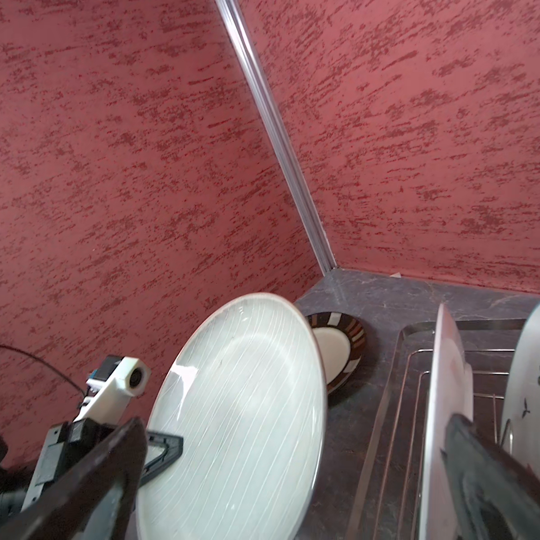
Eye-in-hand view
Vertical direction of the dish rack at [384, 516] from the plain off-white plate at [450, 398] in the frame: down
To be in the horizontal centre of the wrist-camera image, the dish rack at [384, 516] would need to be nudged to the left.
Pushing the plain off-white plate at [450, 398] to the dish rack at [384, 516] moves it, in depth from the camera, farther
For it to be horizontally centred in the picture, the plain off-white plate at [450, 398] would have to travel to the left.
